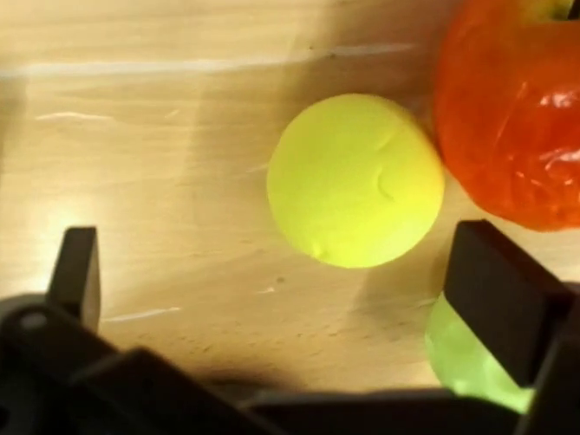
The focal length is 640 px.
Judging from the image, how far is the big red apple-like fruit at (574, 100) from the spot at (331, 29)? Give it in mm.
81
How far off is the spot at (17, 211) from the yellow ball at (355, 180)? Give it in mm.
134
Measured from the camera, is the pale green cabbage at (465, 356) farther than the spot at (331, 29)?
Yep.
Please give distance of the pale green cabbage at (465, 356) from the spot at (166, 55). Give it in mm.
174
